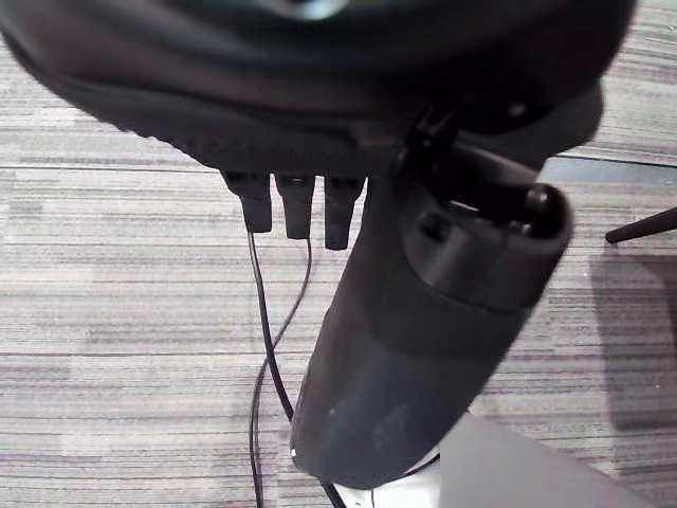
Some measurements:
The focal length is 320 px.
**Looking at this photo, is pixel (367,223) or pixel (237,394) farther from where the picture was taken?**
pixel (237,394)

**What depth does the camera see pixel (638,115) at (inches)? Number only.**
27.2

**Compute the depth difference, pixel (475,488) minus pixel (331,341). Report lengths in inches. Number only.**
1.4

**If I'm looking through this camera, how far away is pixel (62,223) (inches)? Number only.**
21.9

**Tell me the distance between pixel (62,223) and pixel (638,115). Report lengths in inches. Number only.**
46.1

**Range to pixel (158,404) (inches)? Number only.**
20.5

